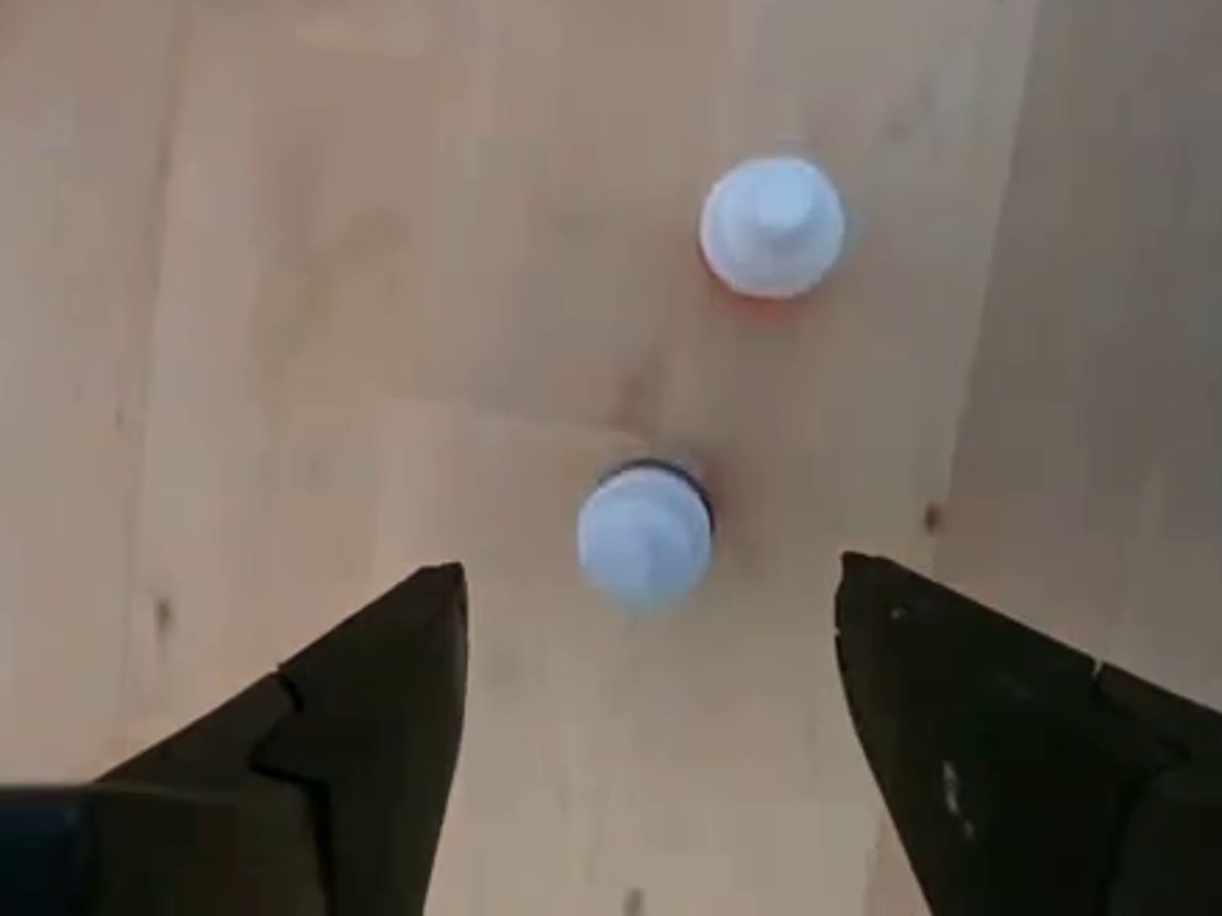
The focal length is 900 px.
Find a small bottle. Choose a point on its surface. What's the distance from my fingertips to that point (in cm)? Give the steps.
Where the fingertips would meet: at (645, 581), depth ≈ 11.0 cm
Small bottle: at (772, 210), depth ≈ 10.4 cm
Forward = object depth - fingertip depth = 10.4 - 11.0 = -0.6 cm
Right of the fingertips ≈ 1.4 cm
Down from the fingertips ≈ -4.4 cm
Distance = √(forward² + right² + down²) = √((-0.6)² + 1.4² + (-4.4)²) = 4.7 cm
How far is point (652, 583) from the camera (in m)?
0.110
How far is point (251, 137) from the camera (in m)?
0.159
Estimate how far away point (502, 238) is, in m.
0.153
